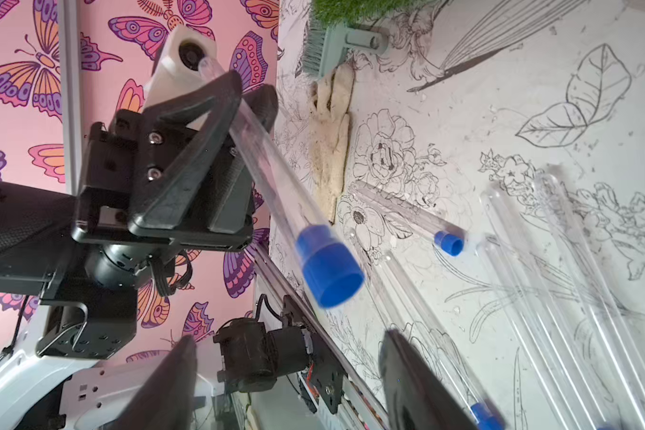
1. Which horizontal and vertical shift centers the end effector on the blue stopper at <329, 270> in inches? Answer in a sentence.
Adjust 0.4 inches to the right and 1.0 inches up.
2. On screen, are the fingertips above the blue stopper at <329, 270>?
No.
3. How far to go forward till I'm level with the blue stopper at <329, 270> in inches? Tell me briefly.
0.2 inches ahead.
